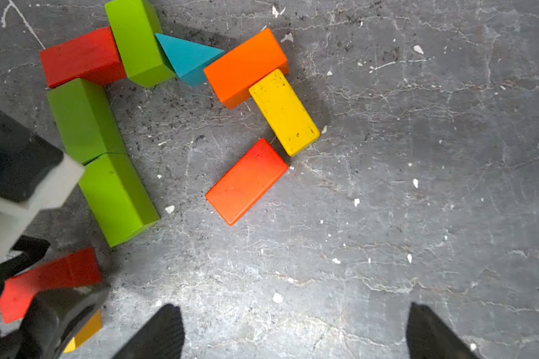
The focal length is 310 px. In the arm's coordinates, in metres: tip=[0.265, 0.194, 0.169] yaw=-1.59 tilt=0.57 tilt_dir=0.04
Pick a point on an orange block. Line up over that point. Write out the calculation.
Orange block: at (240, 69)
Where the gripper would land: (309, 231)
Gap right in the image ~ -0.054 m
Gap up in the image ~ 0.117 m
Image right, in the arm's axes = (cos(yaw), sin(yaw)) = (cos(-1.59), sin(-1.59)) = (-0.019, -1.000)
Image up, in the arm's axes = (-sin(yaw), cos(yaw)) = (1.000, -0.019)
Move = gap right * image right + gap up * image up = -0.054 * (-0.019, -1.000) + 0.117 * (1.000, -0.019) = (0.118, 0.052) m
New position = tip + move = (0.265, 0.194) + (0.118, 0.052) = (0.383, 0.246) m
Length of the move = sqrt(0.118**2 + 0.052**2) = 0.129 m
Lined up already (within 0.02 m)? 0.129 >= 0.02, so no
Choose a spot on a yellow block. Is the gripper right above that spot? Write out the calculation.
Yellow block: at (283, 110)
Where the gripper would land: (309, 231)
Gap right in the image ~ -0.021 m
Gap up in the image ~ 0.089 m
Image right, in the arm's axes = (cos(yaw), sin(yaw)) = (cos(-1.59), sin(-1.59)) = (-0.019, -1.000)
Image up, in the arm's axes = (-sin(yaw), cos(yaw)) = (1.000, -0.019)
Move = gap right * image right + gap up * image up = -0.021 * (-0.019, -1.000) + 0.089 * (1.000, -0.019) = (0.089, 0.019) m
New position = tip + move = (0.265, 0.194) + (0.089, 0.019) = (0.354, 0.213) m
Length of the move = sqrt(0.089**2 + 0.019**2) = 0.091 m
Lined up (within 0.02 m)? 0.091 >= 0.02, so no
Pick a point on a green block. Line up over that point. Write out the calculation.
Green block: at (132, 16)
Where the gripper would land: (309, 231)
Gap right in the image ~ -0.139 m
Gap up in the image ~ 0.156 m
Image right, in the arm's axes = (cos(yaw), sin(yaw)) = (cos(-1.59), sin(-1.59)) = (-0.019, -1.000)
Image up, in the arm's axes = (-sin(yaw), cos(yaw)) = (1.000, -0.019)
Move = gap right * image right + gap up * image up = -0.139 * (-0.019, -1.000) + 0.156 * (1.000, -0.019) = (0.159, 0.136) m
New position = tip + move = (0.265, 0.194) + (0.159, 0.136) = (0.424, 0.330) m
Length of the move = sqrt(0.159**2 + 0.136**2) = 0.209 m
Lined up already (within 0.02 m)? 0.209 >= 0.02, so no
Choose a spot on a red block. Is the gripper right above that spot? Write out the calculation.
Red block: at (83, 58)
Where the gripper would land: (309, 231)
Gap right in the image ~ -0.176 m
Gap up in the image ~ 0.126 m
Image right, in the arm's axes = (cos(yaw), sin(yaw)) = (cos(-1.59), sin(-1.59)) = (-0.019, -1.000)
Image up, in the arm's axes = (-sin(yaw), cos(yaw)) = (1.000, -0.019)
Move = gap right * image right + gap up * image up = -0.176 * (-0.019, -1.000) + 0.126 * (1.000, -0.019) = (0.129, 0.174) m
New position = tip + move = (0.265, 0.194) + (0.129, 0.174) = (0.394, 0.368) m
Length of the move = sqrt(0.129**2 + 0.174**2) = 0.217 m
Lined up (within 0.02 m)? 0.217 >= 0.02, so no
